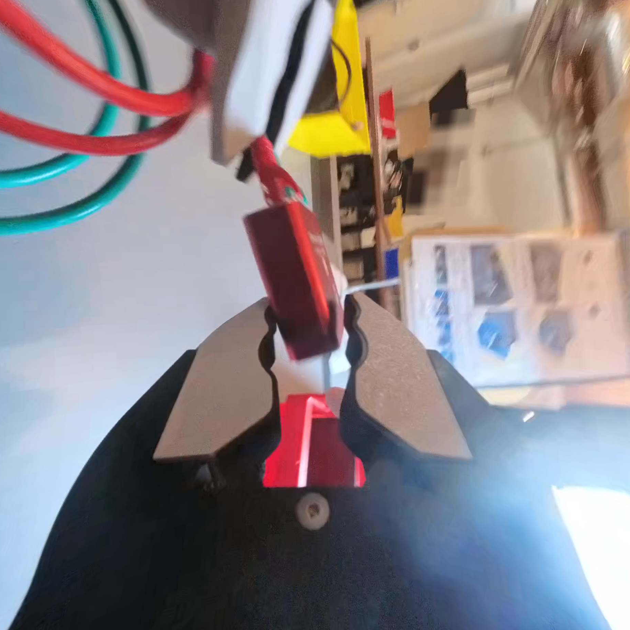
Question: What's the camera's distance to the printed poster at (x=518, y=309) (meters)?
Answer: 0.528 meters

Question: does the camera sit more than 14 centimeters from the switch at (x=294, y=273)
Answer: Nope

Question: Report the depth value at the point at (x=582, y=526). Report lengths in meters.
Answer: 0.468 meters

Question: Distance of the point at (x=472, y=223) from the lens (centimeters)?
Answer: 429.7 centimeters

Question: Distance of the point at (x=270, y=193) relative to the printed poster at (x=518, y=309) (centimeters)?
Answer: 58.0 centimeters

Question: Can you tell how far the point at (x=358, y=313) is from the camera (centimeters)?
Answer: 11.3 centimeters

